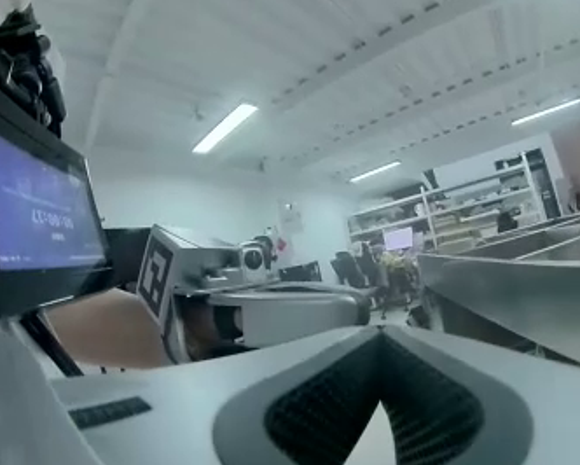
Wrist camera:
farther object (the spot at pixel <217, 182> | the spot at pixel <486, 76>) = The spot at pixel <217, 182>
the spot at pixel <359, 98> distance from viewpoint = 8.5 feet
depth reading for the spot at pixel <488, 90> = 6.9 feet
the spot at pixel <318, 196> distance from the spot at pixel <486, 76> = 9.9 feet
